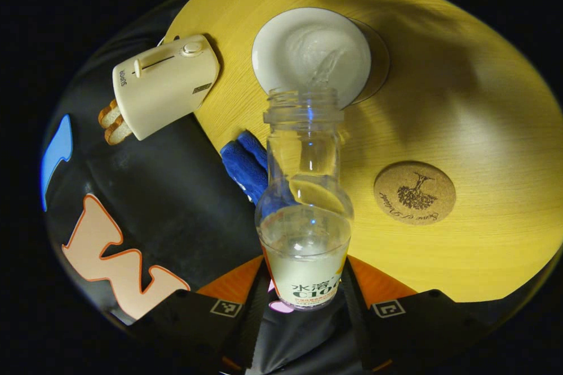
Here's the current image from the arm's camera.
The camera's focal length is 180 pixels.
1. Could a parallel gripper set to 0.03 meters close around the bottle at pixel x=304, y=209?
no
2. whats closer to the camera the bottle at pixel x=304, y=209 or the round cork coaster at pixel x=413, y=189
the bottle
